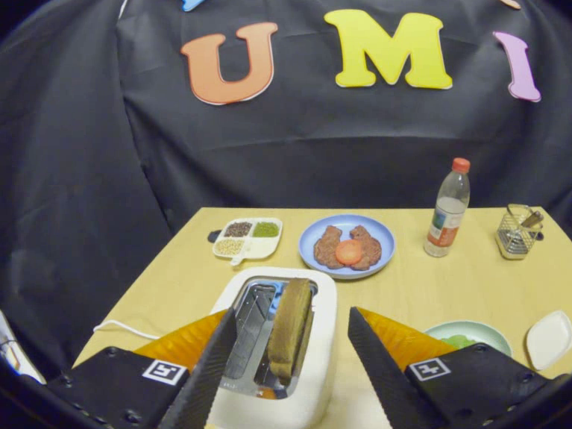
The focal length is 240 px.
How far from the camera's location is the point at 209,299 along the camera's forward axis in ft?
1.410

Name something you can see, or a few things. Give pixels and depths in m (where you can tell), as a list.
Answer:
- small white dish (549, 339)
- red-orange round slice (348, 252): 0.477 m
- red cap (461, 166): 0.332 m
- pale green bowl (497, 334)
- white cord (122, 326)
- blue plate (381, 254): 0.468 m

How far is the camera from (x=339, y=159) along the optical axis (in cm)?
70.9

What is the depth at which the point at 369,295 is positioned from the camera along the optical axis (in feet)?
1.305

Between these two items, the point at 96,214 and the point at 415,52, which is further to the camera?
the point at 96,214

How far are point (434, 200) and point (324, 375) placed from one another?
2.502 ft

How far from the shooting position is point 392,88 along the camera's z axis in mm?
557

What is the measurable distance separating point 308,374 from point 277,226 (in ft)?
1.586

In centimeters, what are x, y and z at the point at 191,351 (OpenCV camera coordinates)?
(-4.5, 7.5, 8.9)

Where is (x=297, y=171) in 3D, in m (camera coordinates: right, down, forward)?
(0.037, -0.157, 0.753)

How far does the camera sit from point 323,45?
51.9 cm

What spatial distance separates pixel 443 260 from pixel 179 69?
3.194 feet

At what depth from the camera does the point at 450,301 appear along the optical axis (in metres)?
0.333

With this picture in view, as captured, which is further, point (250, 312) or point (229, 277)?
point (229, 277)

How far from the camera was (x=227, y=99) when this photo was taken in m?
0.650

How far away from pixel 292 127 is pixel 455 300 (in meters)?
0.665

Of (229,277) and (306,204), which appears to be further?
(306,204)

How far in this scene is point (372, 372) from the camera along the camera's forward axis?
0.288 feet
